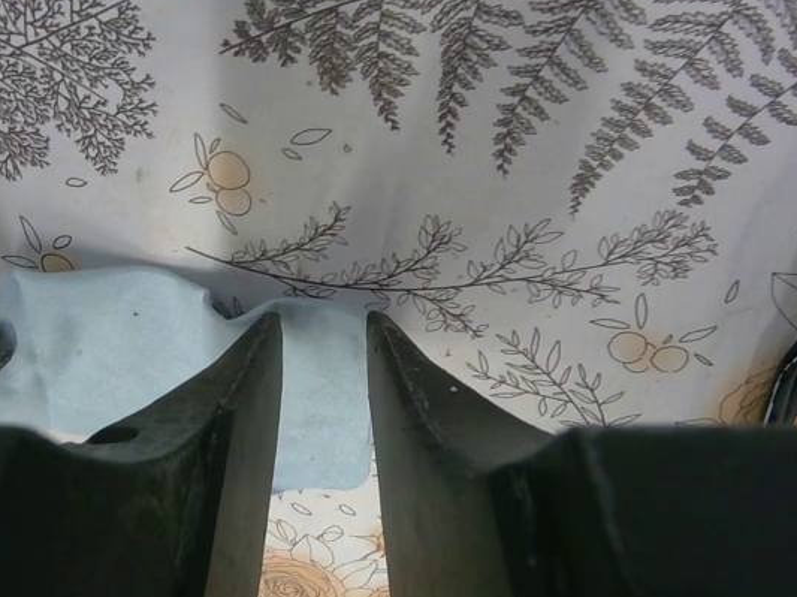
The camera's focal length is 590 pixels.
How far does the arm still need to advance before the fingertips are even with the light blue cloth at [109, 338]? approx. 0.7 cm
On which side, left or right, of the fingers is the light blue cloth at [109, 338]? left
